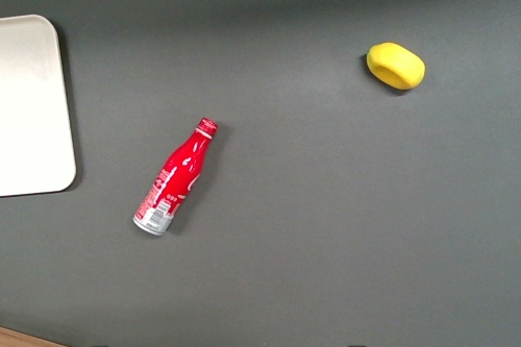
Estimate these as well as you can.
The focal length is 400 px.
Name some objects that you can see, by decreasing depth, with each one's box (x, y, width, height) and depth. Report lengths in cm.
1. red bottle: [133, 118, 85, 118], 58.4 cm
2. yellow foam object: [367, 42, 58, 48], 55.3 cm

